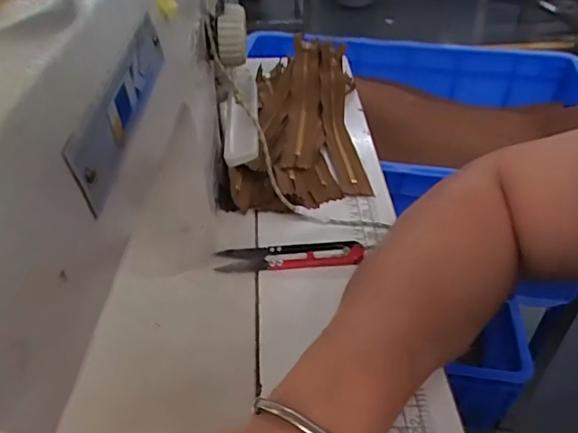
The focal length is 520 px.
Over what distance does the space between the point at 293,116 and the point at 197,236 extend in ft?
0.579

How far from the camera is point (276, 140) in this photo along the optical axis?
47.1 centimetres

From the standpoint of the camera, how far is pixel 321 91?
50.2 cm

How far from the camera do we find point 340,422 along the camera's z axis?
232mm

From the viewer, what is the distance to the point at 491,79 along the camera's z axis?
0.830 meters

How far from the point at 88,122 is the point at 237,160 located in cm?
20.6

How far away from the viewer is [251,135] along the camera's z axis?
37.1 cm

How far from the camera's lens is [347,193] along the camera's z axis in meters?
0.430

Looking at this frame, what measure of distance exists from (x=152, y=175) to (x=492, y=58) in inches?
25.46

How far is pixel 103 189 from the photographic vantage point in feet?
0.517

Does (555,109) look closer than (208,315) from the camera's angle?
No

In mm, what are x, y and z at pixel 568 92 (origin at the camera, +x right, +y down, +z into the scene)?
(467, -208, 874)

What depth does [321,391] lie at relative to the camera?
24.0 centimetres

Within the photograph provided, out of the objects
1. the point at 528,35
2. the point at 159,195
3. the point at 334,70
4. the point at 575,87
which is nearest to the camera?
the point at 159,195

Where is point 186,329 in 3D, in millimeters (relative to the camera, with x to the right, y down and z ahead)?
(-66, 73, 336)

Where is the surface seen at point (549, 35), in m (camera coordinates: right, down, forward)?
(1.255, -0.873, 2.518)

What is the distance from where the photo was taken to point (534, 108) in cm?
74.8

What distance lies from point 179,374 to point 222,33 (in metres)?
0.217

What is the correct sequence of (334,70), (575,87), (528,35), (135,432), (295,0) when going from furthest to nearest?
1. (528,35)
2. (295,0)
3. (575,87)
4. (334,70)
5. (135,432)

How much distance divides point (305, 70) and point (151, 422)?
0.355 metres

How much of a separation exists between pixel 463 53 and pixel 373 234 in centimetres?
52.3

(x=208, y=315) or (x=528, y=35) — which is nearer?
(x=208, y=315)

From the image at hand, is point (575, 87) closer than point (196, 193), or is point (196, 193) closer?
point (196, 193)
